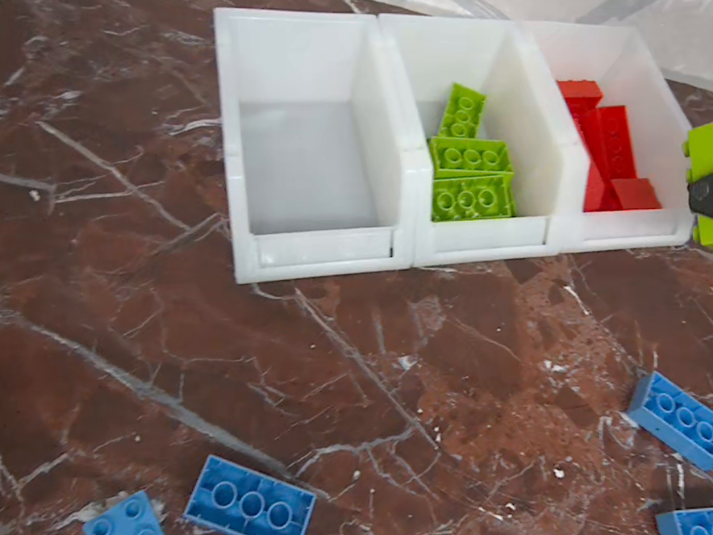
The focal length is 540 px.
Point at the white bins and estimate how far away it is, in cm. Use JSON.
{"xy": [327, 252], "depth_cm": 36.3}
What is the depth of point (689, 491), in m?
0.381
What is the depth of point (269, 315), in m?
0.375
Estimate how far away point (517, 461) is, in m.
0.365
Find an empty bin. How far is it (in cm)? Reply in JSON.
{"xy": [311, 155], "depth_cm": 44.2}
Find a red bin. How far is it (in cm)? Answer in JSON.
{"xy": [651, 77], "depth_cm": 46.3}
